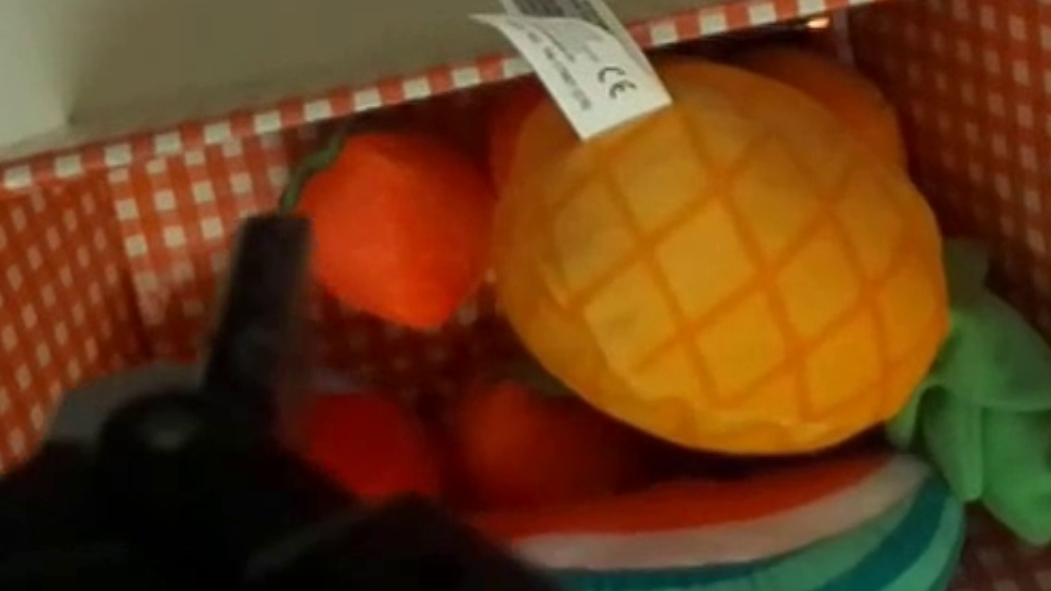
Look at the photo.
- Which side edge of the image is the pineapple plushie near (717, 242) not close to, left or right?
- Left
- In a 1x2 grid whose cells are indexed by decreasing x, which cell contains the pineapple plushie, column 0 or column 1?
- Column 0
